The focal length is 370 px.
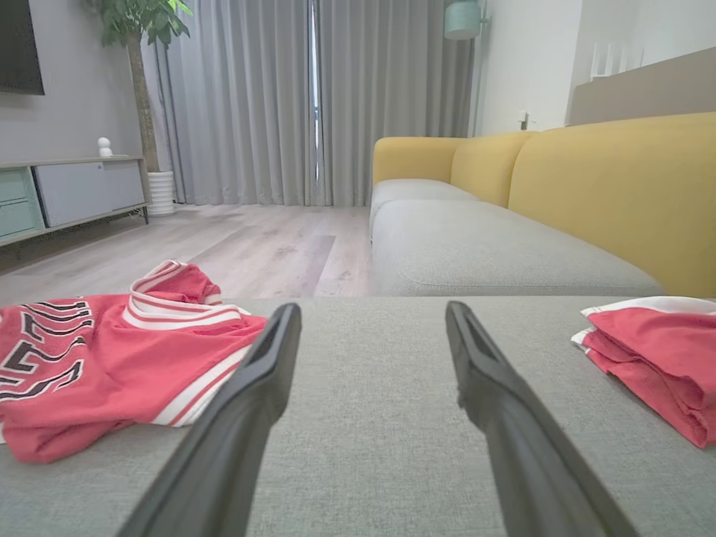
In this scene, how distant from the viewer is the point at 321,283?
1.66 metres

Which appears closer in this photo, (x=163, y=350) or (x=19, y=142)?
(x=163, y=350)

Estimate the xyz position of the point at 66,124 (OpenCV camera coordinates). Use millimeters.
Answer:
(-1978, -980, 2501)

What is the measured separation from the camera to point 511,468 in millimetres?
63

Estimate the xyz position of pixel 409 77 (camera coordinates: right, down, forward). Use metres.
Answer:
(0.498, -1.846, 3.563)

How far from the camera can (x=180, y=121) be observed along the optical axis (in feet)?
12.22

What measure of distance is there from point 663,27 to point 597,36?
26.2cm

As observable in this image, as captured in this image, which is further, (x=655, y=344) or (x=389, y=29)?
(x=389, y=29)

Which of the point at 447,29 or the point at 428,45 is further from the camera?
the point at 428,45

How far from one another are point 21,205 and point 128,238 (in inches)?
26.77

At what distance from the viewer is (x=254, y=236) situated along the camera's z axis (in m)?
2.50

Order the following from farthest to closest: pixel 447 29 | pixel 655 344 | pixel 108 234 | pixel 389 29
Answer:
1. pixel 389 29
2. pixel 447 29
3. pixel 108 234
4. pixel 655 344

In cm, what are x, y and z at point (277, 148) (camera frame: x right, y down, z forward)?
(-80.8, -121.5, 377.6)

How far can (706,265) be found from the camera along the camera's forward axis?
66.0cm

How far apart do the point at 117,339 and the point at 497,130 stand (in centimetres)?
299.3

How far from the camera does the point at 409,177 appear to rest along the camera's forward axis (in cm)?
291.5

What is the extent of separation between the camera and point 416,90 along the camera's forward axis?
11.779 ft

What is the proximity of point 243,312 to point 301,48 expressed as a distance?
12.582 feet

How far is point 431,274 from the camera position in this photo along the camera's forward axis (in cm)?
71.0

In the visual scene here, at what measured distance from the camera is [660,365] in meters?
0.26

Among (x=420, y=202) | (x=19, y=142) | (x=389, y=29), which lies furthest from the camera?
(x=389, y=29)

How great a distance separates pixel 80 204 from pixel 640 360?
2.69m

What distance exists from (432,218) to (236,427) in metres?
1.12
